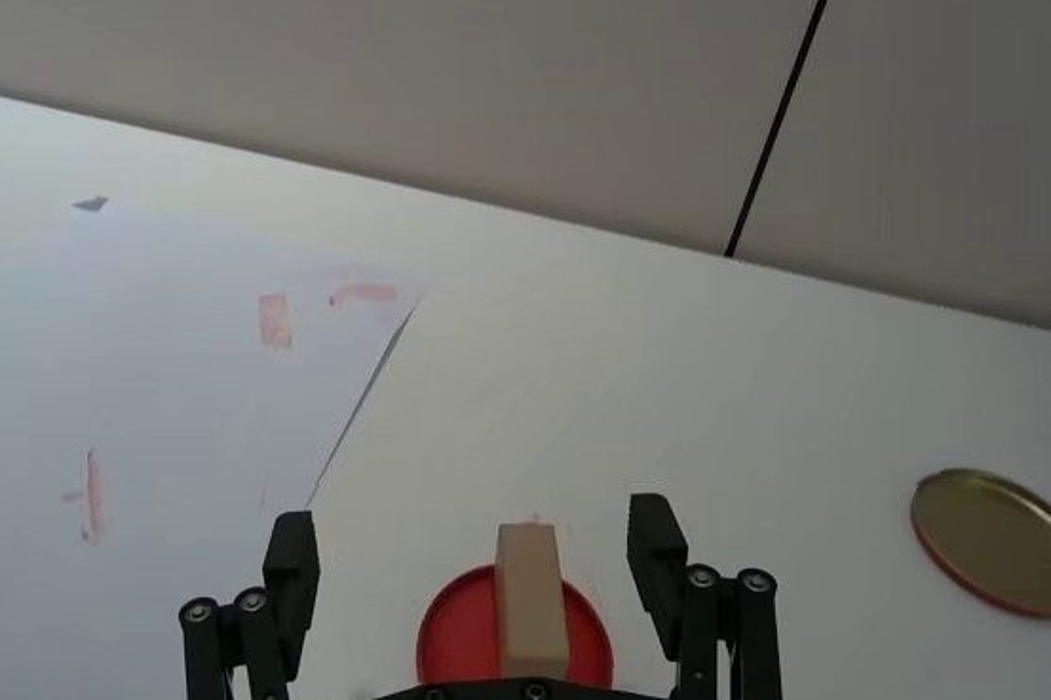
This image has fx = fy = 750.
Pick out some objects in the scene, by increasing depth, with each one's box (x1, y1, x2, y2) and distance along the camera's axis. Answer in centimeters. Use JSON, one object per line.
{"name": "wooden block", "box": [496, 523, 570, 679], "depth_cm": 20.4}
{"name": "red round lid", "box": [416, 565, 612, 689], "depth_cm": 24.1}

